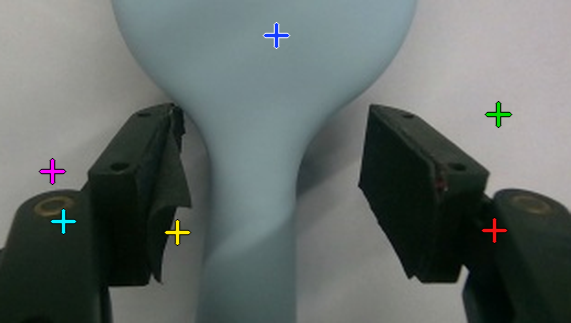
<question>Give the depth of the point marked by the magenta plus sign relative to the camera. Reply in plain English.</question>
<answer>Estimated at 11.5 cm.</answer>
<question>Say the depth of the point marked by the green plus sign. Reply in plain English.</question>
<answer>The camera is 12.6 cm from the point marked by the green plus sign.</answer>
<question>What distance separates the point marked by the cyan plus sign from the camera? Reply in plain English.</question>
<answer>It's about 6.3 cm away.</answer>
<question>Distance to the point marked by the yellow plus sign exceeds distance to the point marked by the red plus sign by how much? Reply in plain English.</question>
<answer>The gap is 4.6 cm.</answer>
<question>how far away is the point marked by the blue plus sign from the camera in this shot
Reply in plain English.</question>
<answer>Approximately 8.4 cm.</answer>
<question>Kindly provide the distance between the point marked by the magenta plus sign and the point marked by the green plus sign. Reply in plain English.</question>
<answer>~13.6 cm</answer>
